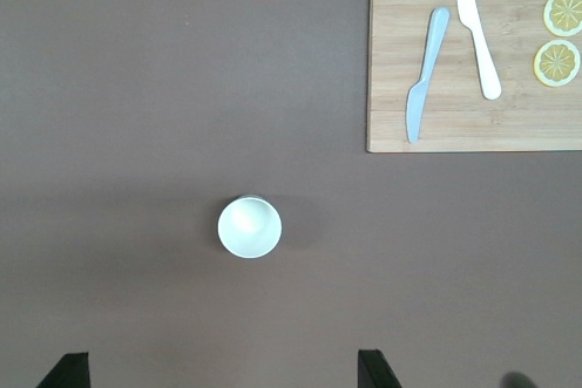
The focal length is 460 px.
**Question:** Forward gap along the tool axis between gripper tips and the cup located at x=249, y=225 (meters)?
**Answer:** The cup located at x=249, y=225 is 0.440 meters ahead.

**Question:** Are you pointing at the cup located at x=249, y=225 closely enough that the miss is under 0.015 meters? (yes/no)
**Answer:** no

